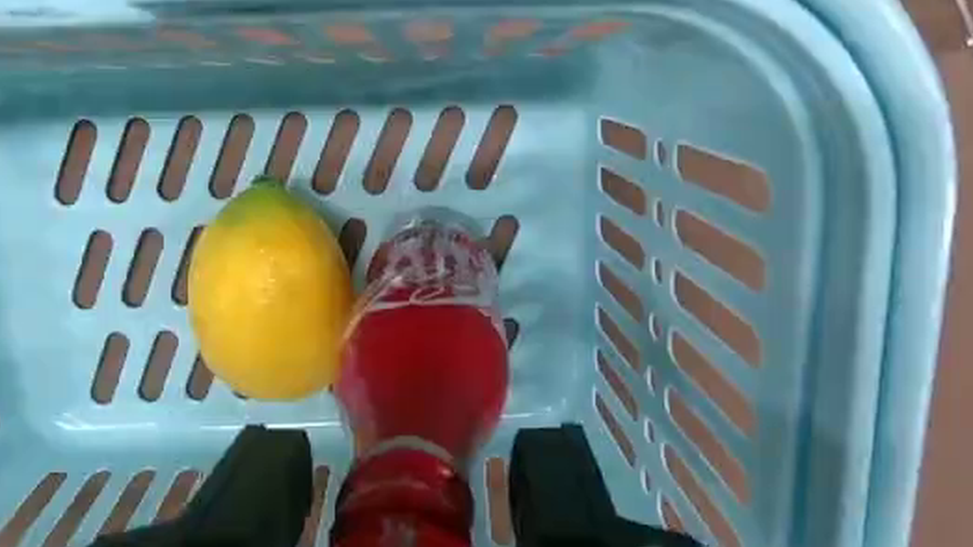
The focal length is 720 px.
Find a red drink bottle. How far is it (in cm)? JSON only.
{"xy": [423, 376], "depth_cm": 18.2}
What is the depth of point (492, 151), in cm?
30.3
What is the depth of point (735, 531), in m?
0.187
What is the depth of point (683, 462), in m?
0.222
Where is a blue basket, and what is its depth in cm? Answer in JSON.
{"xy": [683, 106], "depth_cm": 19.5}
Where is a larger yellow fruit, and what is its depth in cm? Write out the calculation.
Location: (270, 276)
Edges: (270, 181), (270, 399)
Apparent span = 399 - 181 = 218 px
Actual span ≈ 8.4 cm
Distance from the camera = focal length * actual span / apparent span = 720 * 8.4 / 218 = 27.7 cm
